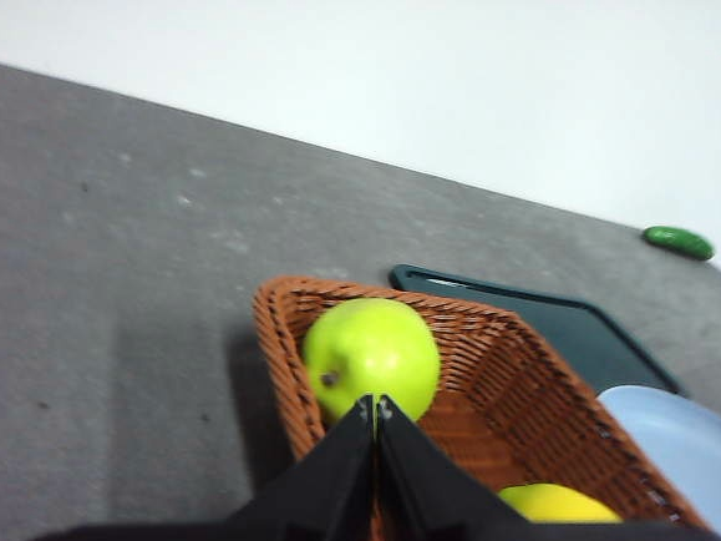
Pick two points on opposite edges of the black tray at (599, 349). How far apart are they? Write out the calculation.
Actual size ~ 24.4 cm
Edges: (452, 274), (686, 395)
Size in pixels = sqrt((686 - 452)**2 + (395 - 274)**2) = 263 px
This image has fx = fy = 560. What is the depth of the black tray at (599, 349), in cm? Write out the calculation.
Distance from the camera = focal length * actual size / size in pixels = 560 * 24.4 / 263 = 52.0 cm
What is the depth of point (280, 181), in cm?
61.8
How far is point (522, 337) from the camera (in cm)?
37.6
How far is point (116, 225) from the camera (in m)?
0.42
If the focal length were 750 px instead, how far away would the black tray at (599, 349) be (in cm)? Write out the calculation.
Distance from the camera = focal length * actual size / size in pixels = 750 * 24.4 / 263 = 69.6 cm
